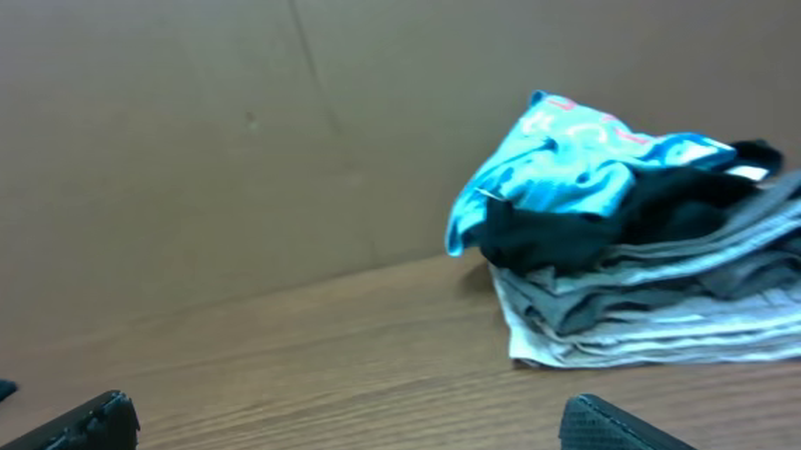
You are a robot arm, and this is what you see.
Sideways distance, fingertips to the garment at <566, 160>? Something like 175 mm to the right.
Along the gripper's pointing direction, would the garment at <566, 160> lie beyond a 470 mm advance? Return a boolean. false
